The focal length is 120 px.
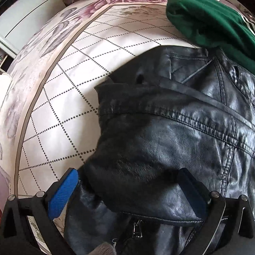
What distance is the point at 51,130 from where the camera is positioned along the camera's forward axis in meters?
0.19

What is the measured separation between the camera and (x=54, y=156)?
0.17 metres

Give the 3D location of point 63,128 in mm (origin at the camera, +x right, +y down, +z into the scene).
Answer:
(-110, 1, 186)

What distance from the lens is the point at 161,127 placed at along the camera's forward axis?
107 millimetres

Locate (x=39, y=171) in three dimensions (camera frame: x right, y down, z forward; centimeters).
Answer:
(-16.9, 8.2, 17.4)

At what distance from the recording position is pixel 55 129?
0.616ft

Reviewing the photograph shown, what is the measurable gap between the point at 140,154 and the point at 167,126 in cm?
3.5

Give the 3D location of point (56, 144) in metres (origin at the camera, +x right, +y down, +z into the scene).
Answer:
(-0.122, 0.027, 0.180)

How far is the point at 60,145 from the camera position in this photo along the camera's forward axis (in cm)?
17.8

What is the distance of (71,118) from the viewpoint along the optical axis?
0.622 ft

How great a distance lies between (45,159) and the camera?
0.18m

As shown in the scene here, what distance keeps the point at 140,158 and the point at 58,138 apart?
0.15m

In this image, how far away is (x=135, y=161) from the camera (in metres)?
0.10

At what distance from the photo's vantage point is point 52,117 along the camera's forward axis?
196mm
